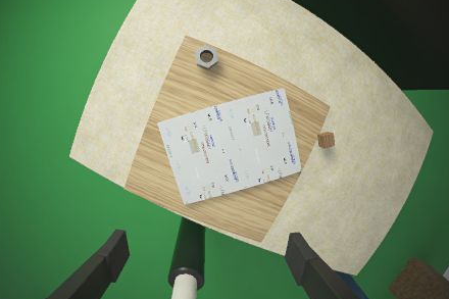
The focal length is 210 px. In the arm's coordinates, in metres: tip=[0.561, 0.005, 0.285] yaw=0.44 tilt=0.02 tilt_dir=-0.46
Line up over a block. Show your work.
Block: at (326, 140)
Where the gripper would land: (207, 156)
Gap right in the picture: about 0.234 m
Gap up in the picture: about 0.038 m
Picture right, in the arm's axes = (cos(yaw), sin(yaw)) = (cos(0.44), sin(0.44)) = (0.905, 0.426)
Picture up, in the arm's axes = (-sin(yaw), cos(yaw)) = (-0.426, 0.905)
Move = gap right * picture right + gap up * picture up = 0.234 * (0.905, 0.426) + 0.038 * (-0.426, 0.905) = (0.196, 0.134) m
New position = tip + move = (0.561, 0.005) + (0.196, 0.134) = (0.757, 0.139) m
Length of the move = sqrt(0.196^2 + 0.134^2) = 0.237 m
Lined up to begin with (within 0.02 m)? 0.237 >= 0.02, so no
